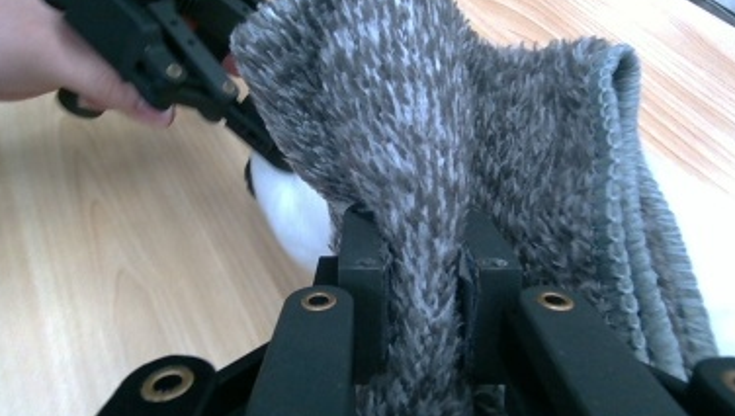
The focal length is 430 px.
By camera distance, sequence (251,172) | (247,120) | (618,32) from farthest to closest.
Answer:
1. (618,32)
2. (251,172)
3. (247,120)

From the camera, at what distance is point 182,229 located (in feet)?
0.88

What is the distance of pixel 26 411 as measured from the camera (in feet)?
0.72

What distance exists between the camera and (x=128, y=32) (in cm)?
16.4

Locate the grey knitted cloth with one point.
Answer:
(472, 151)

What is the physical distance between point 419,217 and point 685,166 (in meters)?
0.27

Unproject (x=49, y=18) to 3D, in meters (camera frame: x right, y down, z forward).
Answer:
(-0.139, -0.083, 0.188)

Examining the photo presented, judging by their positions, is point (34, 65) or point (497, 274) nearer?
point (497, 274)

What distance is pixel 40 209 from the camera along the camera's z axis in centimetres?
28.2

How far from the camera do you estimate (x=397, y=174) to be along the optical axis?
3.25 inches

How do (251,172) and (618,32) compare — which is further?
(618,32)

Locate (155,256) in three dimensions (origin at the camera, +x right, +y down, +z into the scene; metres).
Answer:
(-0.128, 0.030, 0.259)

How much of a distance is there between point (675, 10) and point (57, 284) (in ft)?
1.60

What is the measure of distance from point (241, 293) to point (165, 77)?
0.13m

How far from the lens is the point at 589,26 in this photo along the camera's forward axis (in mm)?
335

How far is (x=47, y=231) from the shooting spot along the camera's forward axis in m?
0.27

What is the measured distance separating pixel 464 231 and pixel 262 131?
0.13 metres

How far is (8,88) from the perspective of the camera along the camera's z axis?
0.21m
